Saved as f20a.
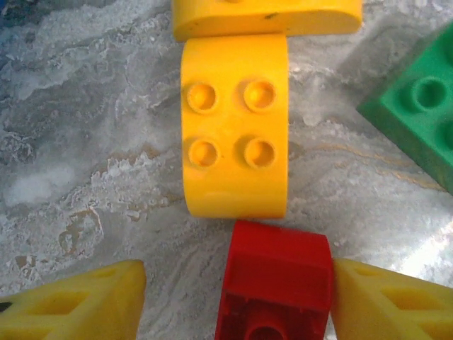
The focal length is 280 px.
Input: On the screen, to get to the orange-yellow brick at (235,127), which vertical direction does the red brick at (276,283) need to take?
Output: up
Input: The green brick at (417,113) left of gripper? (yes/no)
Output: no
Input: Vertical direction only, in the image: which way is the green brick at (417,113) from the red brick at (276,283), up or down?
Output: up
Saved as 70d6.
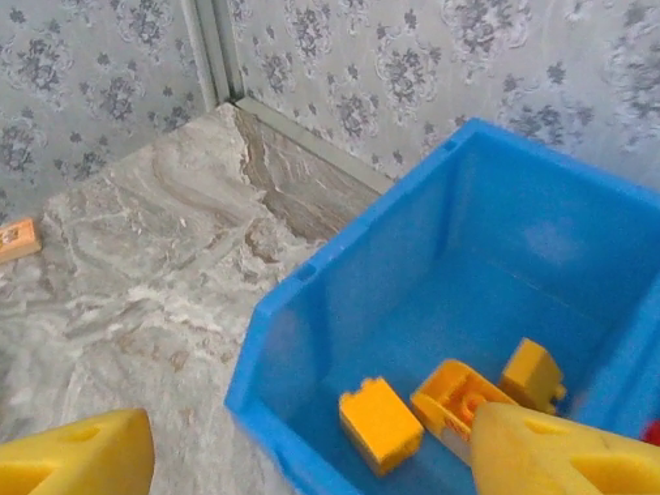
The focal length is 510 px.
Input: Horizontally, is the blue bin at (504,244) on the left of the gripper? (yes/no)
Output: no
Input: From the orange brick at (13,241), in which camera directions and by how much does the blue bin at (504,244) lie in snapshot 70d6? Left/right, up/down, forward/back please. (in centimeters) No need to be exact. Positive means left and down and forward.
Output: [-40, 0, -6]
